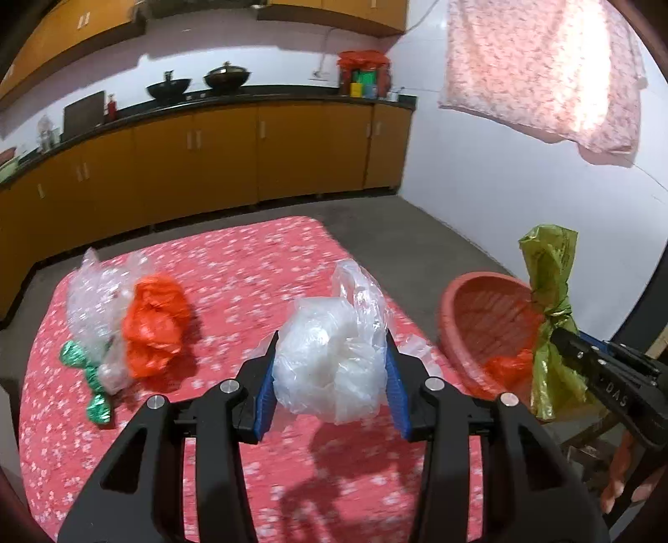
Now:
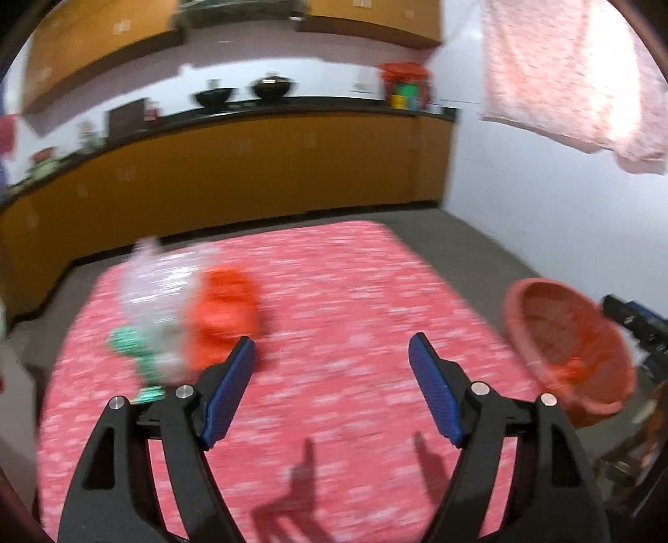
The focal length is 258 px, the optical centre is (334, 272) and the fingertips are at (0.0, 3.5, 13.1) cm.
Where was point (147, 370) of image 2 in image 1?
[93, 381]
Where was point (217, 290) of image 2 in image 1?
[148, 301]
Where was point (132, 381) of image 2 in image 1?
[82, 392]
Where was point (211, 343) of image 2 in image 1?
[145, 353]
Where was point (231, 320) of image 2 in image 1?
[161, 329]
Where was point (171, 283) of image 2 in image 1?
[108, 295]
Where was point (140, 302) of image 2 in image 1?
[85, 314]
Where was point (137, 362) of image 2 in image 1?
[84, 373]
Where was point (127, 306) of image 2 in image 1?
[73, 320]
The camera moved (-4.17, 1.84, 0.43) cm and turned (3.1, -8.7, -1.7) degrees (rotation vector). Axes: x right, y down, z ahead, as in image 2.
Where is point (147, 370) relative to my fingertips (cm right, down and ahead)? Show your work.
In image 1: (93, 381)
Lens distortion: too large to triangulate
Estimated depth ≈ 17.4 cm
Right of the camera ≈ -16.8 cm
Down from the camera ≈ 8.9 cm
Offset = (right, down, depth) - fingertips = (-16.8, 8.9, 17.4) - (0.0, 3.5, 13.1) = (-16.8, 5.4, 4.3) cm
Would closing now pinch that exact spot? no
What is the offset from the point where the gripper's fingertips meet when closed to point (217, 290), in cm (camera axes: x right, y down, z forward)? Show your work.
In image 1: (148, 301)
Lens distortion: too large to triangulate
Estimated depth ≈ 22.8 cm
Right of the camera ≈ -11.2 cm
Down from the camera ≈ 1.7 cm
Offset = (right, down, depth) - fingertips = (-11.2, 1.7, 22.8) - (0.0, 3.5, 13.1) = (-11.2, -1.8, 9.7) cm
Would closing now pinch that exact spot? no
